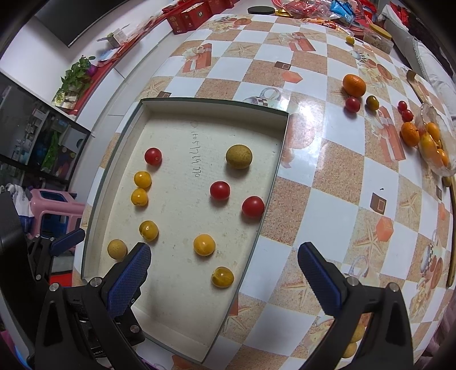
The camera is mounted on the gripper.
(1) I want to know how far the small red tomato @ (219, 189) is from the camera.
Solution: 173 mm
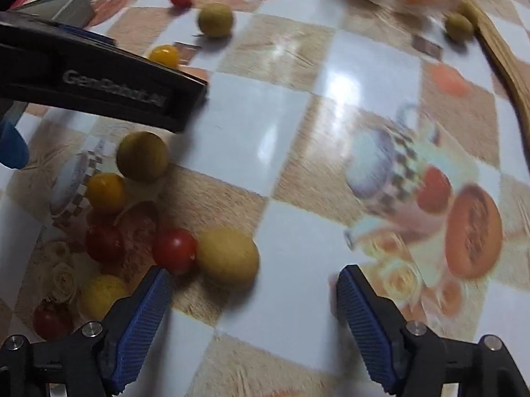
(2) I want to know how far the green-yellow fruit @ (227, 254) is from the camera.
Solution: 113 mm
